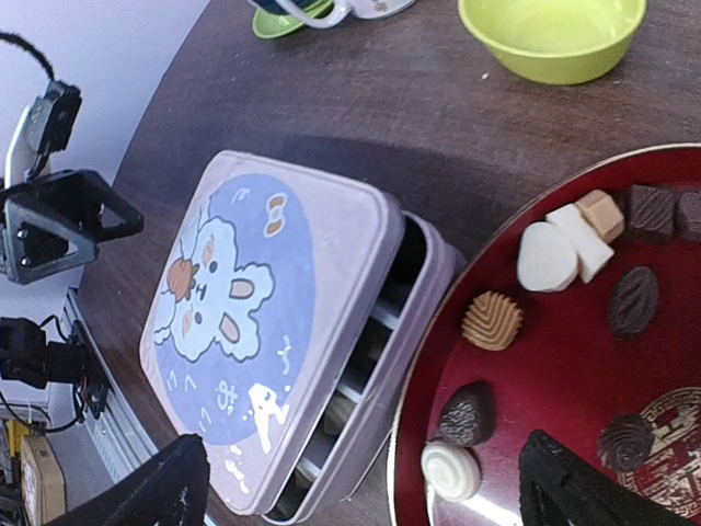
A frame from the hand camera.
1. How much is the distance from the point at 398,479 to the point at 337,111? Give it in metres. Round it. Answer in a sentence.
The straight-line distance between the point at 398,479 and the point at 337,111 is 0.27 metres.
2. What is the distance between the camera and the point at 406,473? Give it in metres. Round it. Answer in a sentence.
The point at 406,473 appears at a camera distance of 0.17 metres.
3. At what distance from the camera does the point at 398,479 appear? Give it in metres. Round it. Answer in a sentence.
From where the picture was taken, the point at 398,479 is about 0.17 metres away.
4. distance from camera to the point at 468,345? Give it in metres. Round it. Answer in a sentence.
The distance between the lens and the point at 468,345 is 0.19 metres.
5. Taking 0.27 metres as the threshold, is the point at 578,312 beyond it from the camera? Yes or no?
no
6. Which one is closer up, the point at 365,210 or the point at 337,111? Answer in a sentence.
Of the point at 337,111 and the point at 365,210, the one nearer the lens is the point at 365,210.
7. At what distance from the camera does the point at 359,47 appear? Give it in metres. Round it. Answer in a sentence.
In camera coordinates, the point at 359,47 has a depth of 0.29 metres.
